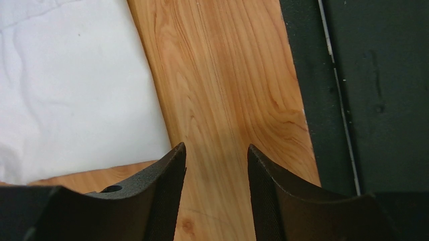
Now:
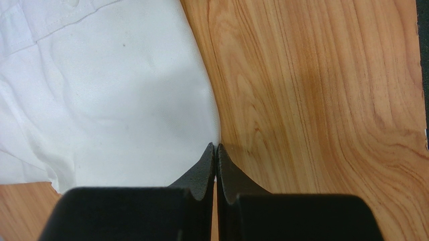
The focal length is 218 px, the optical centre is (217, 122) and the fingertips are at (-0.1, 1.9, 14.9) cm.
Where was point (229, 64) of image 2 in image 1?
[170, 64]
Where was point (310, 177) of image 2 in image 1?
[234, 154]
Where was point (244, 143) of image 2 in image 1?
[182, 129]
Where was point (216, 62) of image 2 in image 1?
[160, 63]
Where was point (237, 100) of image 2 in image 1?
[176, 93]
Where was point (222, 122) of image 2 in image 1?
[165, 112]
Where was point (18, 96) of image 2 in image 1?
out of view
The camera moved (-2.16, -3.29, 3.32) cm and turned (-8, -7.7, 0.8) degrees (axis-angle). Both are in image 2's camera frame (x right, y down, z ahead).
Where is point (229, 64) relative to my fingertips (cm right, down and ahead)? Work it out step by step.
Same point in image 1: (170, 64)
Lens distortion: small
Without the rotation = (170, 64) rotated by (8, 7.7, -0.8) degrees = (197, 32)
Disparity in x = 197 - 229 = -32 px
Pixels from centre = 197 - 217 = -20 px
Depth = (focal length × move right - pixels from centre × move ahead) / disparity = (218 × (-2.16) - (-20) × 3.32) / (-32) = (-470.88 - (-66.4)) / (-32) = -404.48 / (-32) = 12.6 cm
Right of the camera = (x - centre x) × depth / focal length = (229 - 217) × 12.6 / 218 = 0.7 cm
Down from the camera = (y - centre y) × depth / focal length = (64 - 122) × 12.6 / 218 = -3.4 cm
Offset = (right, down, depth) - fingertips = (0.7, -3.4, 12.6) - (-0.1, 1.9, 14.9) = (0.8, -5.3, -2.3) cm
Between the fingers? no
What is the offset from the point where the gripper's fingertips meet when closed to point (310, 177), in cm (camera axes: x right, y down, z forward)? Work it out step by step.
Same point in image 1: (234, 154)
Lens distortion: small
Without the rotation = (234, 154) rotated by (8, 7.7, -0.8) degrees = (264, 123)
Disparity in y = 123 - 177 = -54 px
Pixels from centre = 123 - 122 = 1 px
Depth = (focal length × move down - pixels from centre × move ahead) / disparity = (218 × (-3.29) - 1 × 3.32) / (-54) = (-717.22 - 3.32) / (-54) = -720.54 / (-54) = 13.3 cm
Right of the camera = (x - centre x) × depth / focal length = (310 - 217) × 13.3 / 218 = 5.7 cm
Down from the camera = (y - centre y) × depth / focal length = (177 - 122) × 13.3 / 218 = 3.4 cm
Offset = (right, down, depth) - fingertips = (5.7, 3.4, 13.3) - (-0.1, 1.9, 14.9) = (5.8, 1.5, -1.6) cm
Between the fingers? no
